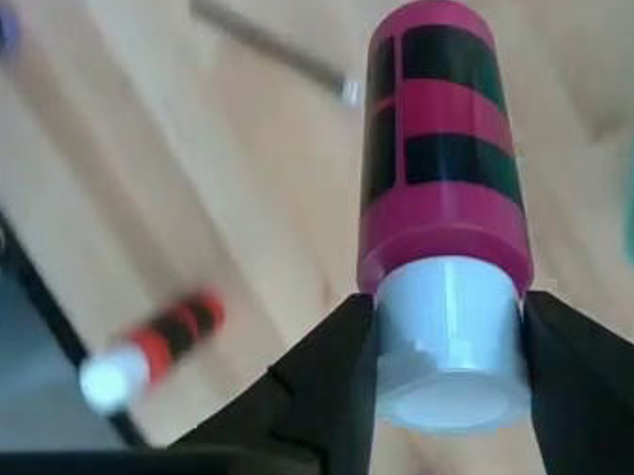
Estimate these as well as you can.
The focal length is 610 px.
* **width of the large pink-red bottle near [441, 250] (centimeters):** 3.2
